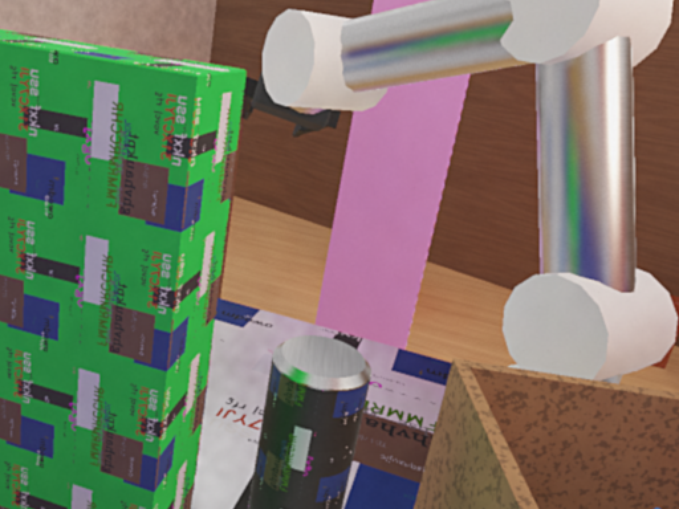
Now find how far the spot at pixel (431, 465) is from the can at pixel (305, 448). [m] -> 0.12 metres
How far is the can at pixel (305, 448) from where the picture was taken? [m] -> 0.33 metres
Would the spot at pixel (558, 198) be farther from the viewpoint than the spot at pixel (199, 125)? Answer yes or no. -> Yes
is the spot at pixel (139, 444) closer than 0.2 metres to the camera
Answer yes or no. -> No
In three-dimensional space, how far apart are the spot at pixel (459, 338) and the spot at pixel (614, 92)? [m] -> 2.20 metres
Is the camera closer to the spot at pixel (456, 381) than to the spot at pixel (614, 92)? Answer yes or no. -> Yes
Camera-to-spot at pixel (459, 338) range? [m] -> 2.64 metres
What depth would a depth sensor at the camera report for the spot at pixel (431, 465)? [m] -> 0.42 metres
